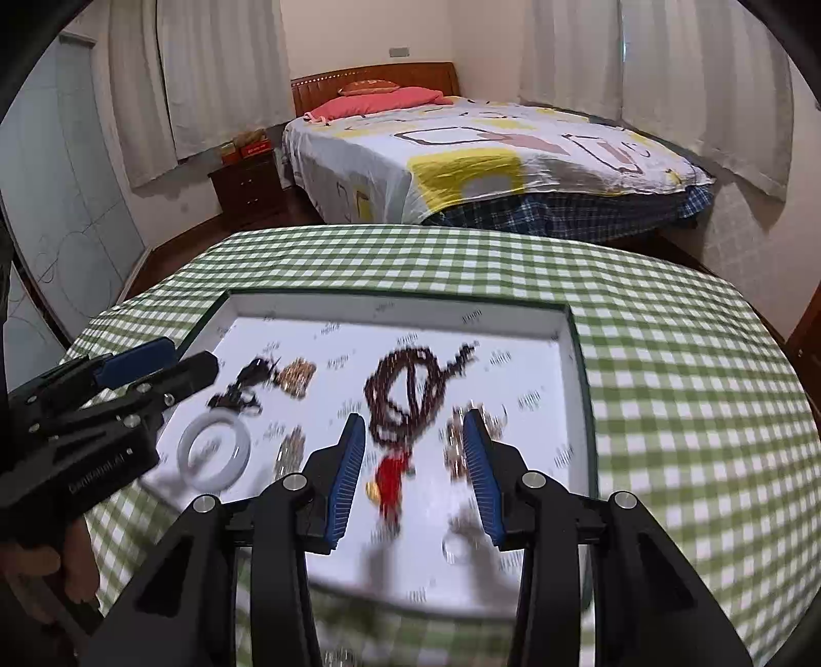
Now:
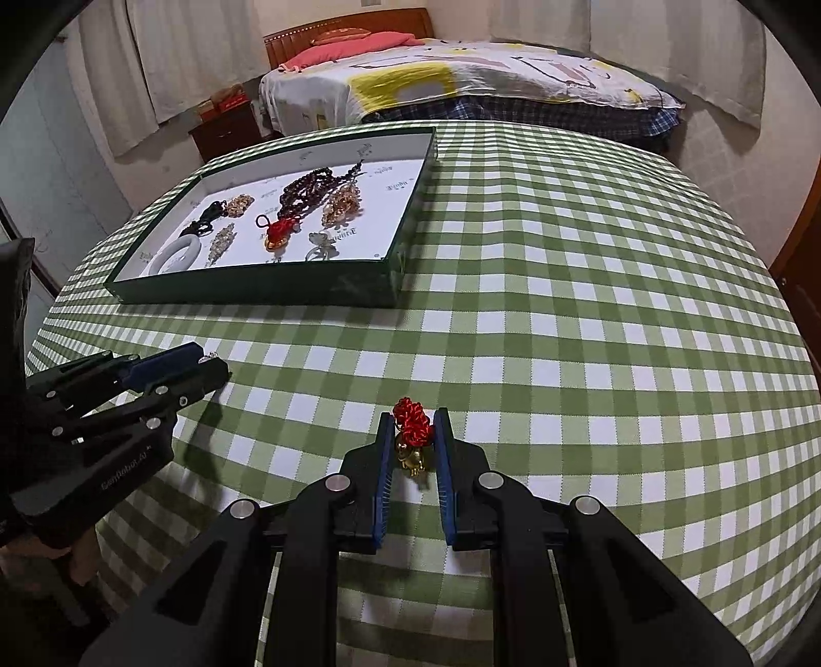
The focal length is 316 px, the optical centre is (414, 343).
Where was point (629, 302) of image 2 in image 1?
[728, 545]
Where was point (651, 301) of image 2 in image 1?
[742, 535]
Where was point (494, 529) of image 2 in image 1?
on the gripper
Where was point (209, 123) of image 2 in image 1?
[230, 168]
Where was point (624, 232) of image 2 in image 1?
[732, 453]
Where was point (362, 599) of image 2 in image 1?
out of view
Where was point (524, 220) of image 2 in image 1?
[665, 466]
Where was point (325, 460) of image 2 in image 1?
out of view
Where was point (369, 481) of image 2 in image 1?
on the gripper
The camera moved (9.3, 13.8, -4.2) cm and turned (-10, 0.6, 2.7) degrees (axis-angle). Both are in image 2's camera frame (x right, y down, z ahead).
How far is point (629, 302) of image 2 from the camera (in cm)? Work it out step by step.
Match in image 1: (728, 545)
Lens distortion: too large to triangulate
Depth ≈ 16.0 cm
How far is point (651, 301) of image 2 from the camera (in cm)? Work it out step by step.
Match in image 1: (742, 535)
Lens distortion: too large to triangulate
Depth ≈ 15.8 cm
